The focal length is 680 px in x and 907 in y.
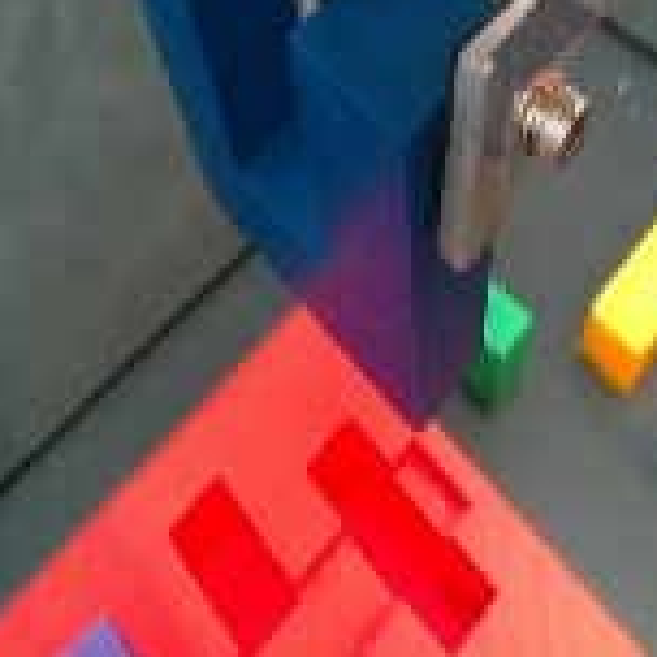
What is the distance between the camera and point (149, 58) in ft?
1.50

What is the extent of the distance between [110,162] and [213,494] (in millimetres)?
188

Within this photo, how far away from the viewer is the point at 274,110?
213mm

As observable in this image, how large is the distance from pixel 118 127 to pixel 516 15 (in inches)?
14.94

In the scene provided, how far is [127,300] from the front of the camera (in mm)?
460

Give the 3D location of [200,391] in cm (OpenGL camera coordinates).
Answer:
(-8.4, -3.1, -45.4)

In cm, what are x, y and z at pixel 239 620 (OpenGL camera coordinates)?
(-4.7, -11.8, -37.2)

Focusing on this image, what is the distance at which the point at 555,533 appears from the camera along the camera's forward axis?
38.9 cm

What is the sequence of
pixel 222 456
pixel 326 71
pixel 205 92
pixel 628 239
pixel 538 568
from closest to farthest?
pixel 326 71, pixel 205 92, pixel 538 568, pixel 222 456, pixel 628 239

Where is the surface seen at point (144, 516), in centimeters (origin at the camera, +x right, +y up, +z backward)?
(-9.5, -7.3, -36.0)

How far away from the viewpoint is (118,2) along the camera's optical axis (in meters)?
0.45

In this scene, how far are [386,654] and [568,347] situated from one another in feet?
0.69

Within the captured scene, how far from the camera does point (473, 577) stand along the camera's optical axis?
1.114ft

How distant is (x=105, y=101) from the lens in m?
0.45

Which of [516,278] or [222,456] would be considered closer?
[222,456]

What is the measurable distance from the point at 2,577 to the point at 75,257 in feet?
0.50

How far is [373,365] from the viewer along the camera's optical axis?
211mm

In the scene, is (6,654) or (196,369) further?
(196,369)

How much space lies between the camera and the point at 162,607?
338 millimetres

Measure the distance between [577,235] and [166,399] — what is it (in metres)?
0.30

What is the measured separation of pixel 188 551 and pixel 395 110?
289mm

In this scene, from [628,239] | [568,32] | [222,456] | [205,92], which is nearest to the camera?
[568,32]

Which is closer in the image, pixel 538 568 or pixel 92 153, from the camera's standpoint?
pixel 538 568
